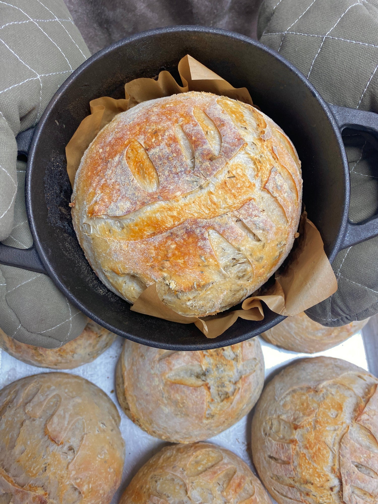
depth of the brown parchment paper @ (303, 256)
(Unit: centimetres)
About 38.7 centimetres from the camera.
In this image, is the cast iron pot rim @ (65, 87) over 19 centimetres away from the camera?
yes
what depth is the round sourdough loaf @ (188, 200) at
(Unit: centimetres)
About 33.4 centimetres.
How far back from the lens is point (155, 138)? (Unit: centimetres)
It's roughly 34.3 centimetres from the lens.
Quick check: how far is the brown parchment paper @ (303, 256) from point (278, 159)? (Unit: centimetres)
They're about 9.1 centimetres apart.
Along the viewing direction, how far away is point (278, 159)? (Unit: centimetres)
35.7 centimetres, roughly.
what's the real distance the cast iron pot rim @ (65, 87) to the round sourdough loaf @ (188, 200)
(Unit: centimetres)
About 13.9 centimetres, straight-line.
camera distance: point (219, 232) less than point (146, 412)?
yes
